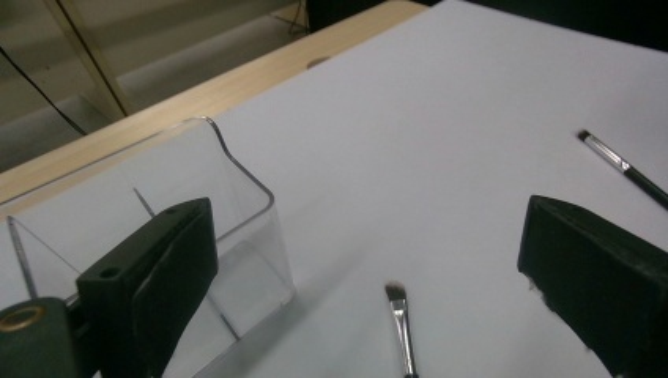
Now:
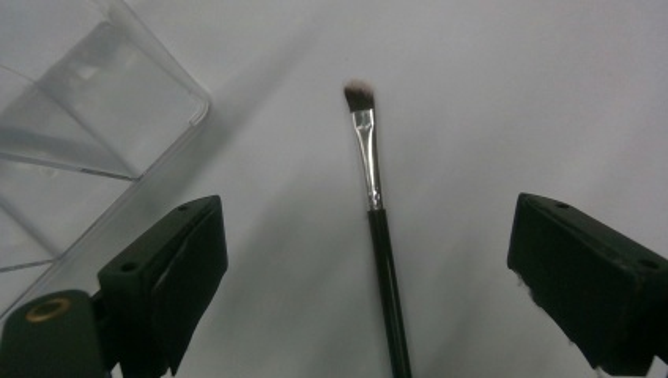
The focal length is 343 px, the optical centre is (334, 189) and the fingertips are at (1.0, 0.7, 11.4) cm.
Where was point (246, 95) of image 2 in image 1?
[319, 287]
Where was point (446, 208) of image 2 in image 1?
out of view
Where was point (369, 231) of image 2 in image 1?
out of view
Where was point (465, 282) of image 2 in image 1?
out of view
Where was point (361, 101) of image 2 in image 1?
[397, 294]
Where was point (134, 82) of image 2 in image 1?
[251, 276]
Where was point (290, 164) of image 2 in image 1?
[345, 336]
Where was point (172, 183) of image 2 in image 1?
[260, 345]
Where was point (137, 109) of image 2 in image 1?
[249, 292]
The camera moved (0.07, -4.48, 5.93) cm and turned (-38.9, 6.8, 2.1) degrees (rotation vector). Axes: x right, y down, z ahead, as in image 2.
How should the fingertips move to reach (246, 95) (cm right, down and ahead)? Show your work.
Same point in image 1: (319, 287)
Lens distortion: small
Corrected for the turn = (319, 287) rotated by (38.9, -6.8, -2.1) degrees = (274, 45)
Shift in y = 45 − 95 = -50 px
Pixels from centre = 45 − 189 = -144 px
Depth = (focal length × move down − pixels from centre × move ahead) / shift = (343 × (-4.48) − (-144) × 5.93) / (-50) = (-1536.64 − (-853.92)) / (-50) = -682.72 / (-50) = 13.7 cm
Right of the camera = (x − centre x) × depth / focal length = (246 − 334) × 13.7 / 343 = -3.5 cm
Down from the camera = (y − centre y) × depth / focal length = (95 − 189) × 13.7 / 343 = -3.8 cm
Offset = (right, down, depth) − fingertips = (-3.5, -3.8, 13.7) − (1.0, 0.7, 11.4) = (-4.5, -4.5, 2.3) cm
Between the fingers? no
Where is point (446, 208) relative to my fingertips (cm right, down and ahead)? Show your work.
Same point in image 1: out of view, so can't triangulate
Depth by eye ≈ 14.0 cm
Right of the camera = (x − centre x) × depth / focal length = (446 − 334) × 14.0 / 343 = 4.6 cm
Down from the camera = (y − centre y) × depth / focal length = (208 − 189) × 14.0 / 343 = 0.8 cm
Offset = (right, down, depth) − fingertips = (4.6, 0.8, 14.0) − (1.0, 0.7, 11.4) = (3.6, 0.1, 2.6) cm
Between the fingers? no
